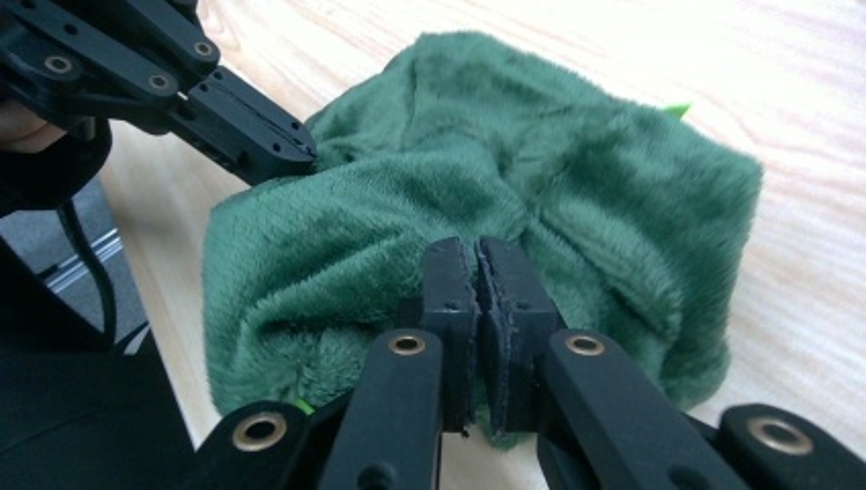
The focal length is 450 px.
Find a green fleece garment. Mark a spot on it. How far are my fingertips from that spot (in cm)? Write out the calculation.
Where the fingertips would meet: pixel (467, 270), depth ~ 11.2 cm
Green fleece garment: pixel (478, 145), depth ~ 13.9 cm
Ahead = object depth - fingertip depth = 13.9 - 11.2 = 2.7 cm
Right of the fingertips ~ 0.6 cm
Down from the fingertips ~ -3.7 cm
Distance = sqrt(ahead**2 + right**2 + down**2) = sqrt(2.7**2 + 0.6**2 + (-3.7)**2) = 4.6 cm
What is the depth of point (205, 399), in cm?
17.8
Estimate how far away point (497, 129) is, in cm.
14.7
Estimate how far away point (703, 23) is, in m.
0.23
